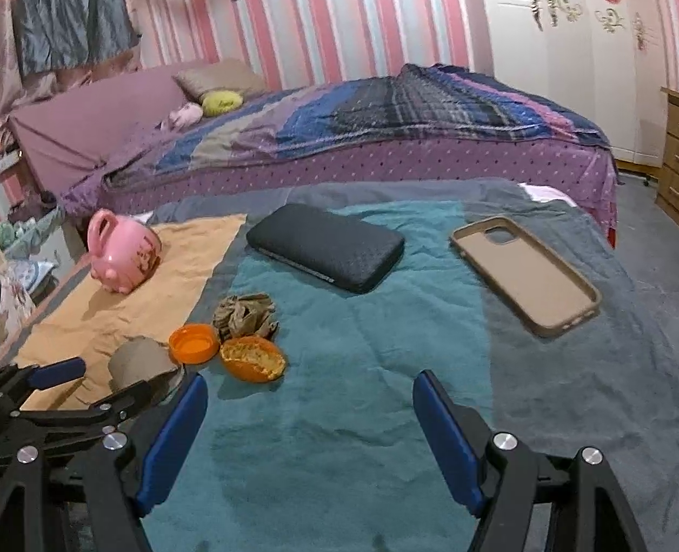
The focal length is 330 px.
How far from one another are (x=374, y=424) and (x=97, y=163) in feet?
6.164

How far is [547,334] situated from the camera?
0.195 m

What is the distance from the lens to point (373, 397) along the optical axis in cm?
19.2

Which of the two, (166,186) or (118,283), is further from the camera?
(166,186)

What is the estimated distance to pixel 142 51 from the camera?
1.687 meters

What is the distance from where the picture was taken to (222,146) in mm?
936

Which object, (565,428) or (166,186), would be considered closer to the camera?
(565,428)

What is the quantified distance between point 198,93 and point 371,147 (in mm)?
1927

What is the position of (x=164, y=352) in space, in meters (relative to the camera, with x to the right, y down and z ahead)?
(-0.135, 0.060, 0.229)

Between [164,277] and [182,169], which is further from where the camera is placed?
[182,169]

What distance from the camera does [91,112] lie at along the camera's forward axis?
4.261ft

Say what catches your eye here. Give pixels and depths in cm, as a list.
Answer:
- peel (253,358): 20.6 cm

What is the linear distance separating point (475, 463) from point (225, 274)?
294mm

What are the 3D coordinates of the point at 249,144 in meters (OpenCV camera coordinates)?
(-0.258, -0.390, 0.901)

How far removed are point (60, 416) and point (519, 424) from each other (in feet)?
0.842

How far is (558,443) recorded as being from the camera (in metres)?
0.141

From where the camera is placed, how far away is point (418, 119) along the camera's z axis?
78.7 cm

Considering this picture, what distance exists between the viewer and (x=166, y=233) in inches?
15.82
